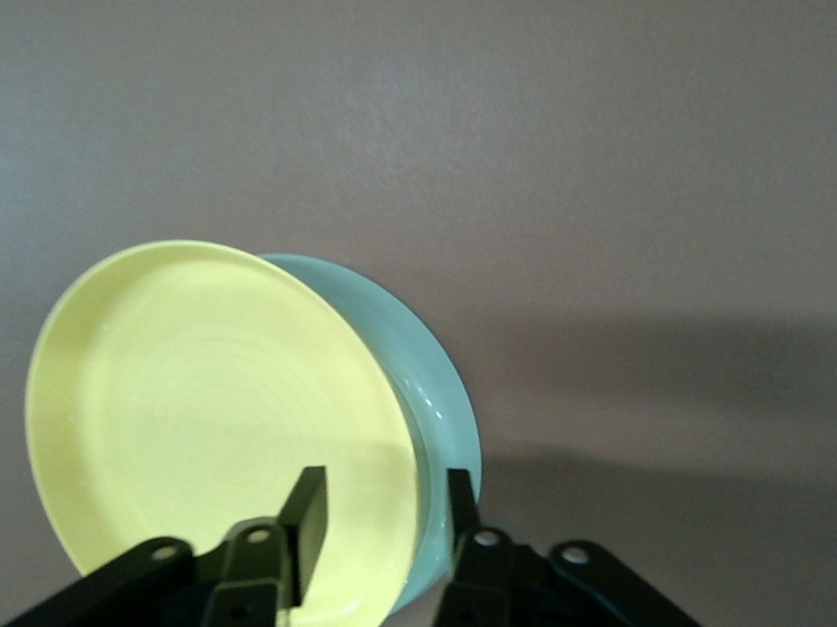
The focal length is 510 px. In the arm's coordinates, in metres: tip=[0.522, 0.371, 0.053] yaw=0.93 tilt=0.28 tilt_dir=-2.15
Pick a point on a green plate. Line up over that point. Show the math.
Green plate: at (425, 379)
Where the gripper would land: (395, 489)
Gap right in the picture ≈ 0.005 m
Gap up in the picture ≈ 0.033 m
Picture right, in the arm's axes = (cos(yaw), sin(yaw)) = (cos(0.93), sin(0.93)) = (0.598, 0.802)
Picture up, in the arm's axes = (-sin(yaw), cos(yaw)) = (-0.802, 0.598)
Move = gap right × picture right + gap up × picture up = 0.005 × (0.598, 0.802) + 0.033 × (-0.802, 0.598) = (-0.023, 0.024) m
Target = tip + move = (0.522, 0.371) + (-0.023, 0.024) = (0.499, 0.395) m
Distance to move = √((-0.023)² + 0.024²) = 0.033 m
Lined up before moving (within 0.02 m)? 0.033 ≥ 0.02, so no
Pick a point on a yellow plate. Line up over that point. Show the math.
Yellow plate: at (196, 405)
Where the gripper would land: (395, 489)
Gap right in the picture ≈ -0.081 m
Gap up in the picture ≈ 0.022 m
Picture right, in the arm's axes = (cos(yaw), sin(yaw)) = (cos(0.93), sin(0.93)) = (0.598, 0.802)
Picture up, in the arm's axes = (-sin(yaw), cos(yaw)) = (-0.802, 0.598)
Move = gap right × picture right + gap up × picture up = -0.081 × (0.598, 0.802) + 0.022 × (-0.802, 0.598) = (-0.066, -0.052) m
Target = tip + move = (0.522, 0.371) + (-0.066, -0.052) = (0.456, 0.319) m
Distance to move = √((-0.066)² + (-0.052)²) = 0.084 m
Lined up before moving (within 0.02 m)? 0.084 ≥ 0.02, so no
